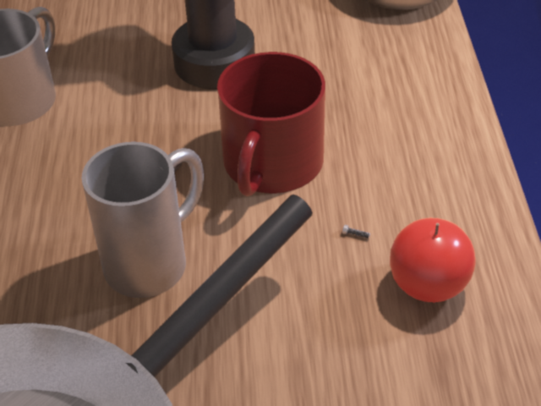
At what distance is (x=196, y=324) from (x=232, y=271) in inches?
1.77

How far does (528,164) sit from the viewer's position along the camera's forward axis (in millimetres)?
1677

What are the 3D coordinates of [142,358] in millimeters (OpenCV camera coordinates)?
(-85, 103, 636)

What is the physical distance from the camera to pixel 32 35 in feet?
2.867

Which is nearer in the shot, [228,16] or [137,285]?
[137,285]

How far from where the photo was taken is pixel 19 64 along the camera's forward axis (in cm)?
82.9

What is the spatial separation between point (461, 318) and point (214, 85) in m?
0.331

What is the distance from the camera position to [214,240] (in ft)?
2.518

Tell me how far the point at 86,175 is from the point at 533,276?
347 millimetres

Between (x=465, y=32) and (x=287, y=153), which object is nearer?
(x=287, y=153)

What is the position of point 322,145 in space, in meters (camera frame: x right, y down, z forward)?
(0.044, -0.049, 0.803)

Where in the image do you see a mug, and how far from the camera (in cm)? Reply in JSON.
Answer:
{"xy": [277, 139], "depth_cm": 75.9}

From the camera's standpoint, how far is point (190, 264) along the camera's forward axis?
751 millimetres

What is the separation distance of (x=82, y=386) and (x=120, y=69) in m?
0.367

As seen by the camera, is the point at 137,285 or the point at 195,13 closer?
the point at 137,285

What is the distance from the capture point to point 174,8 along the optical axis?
0.993 metres

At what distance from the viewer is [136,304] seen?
72.5 cm

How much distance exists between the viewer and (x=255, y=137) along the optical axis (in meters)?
0.746
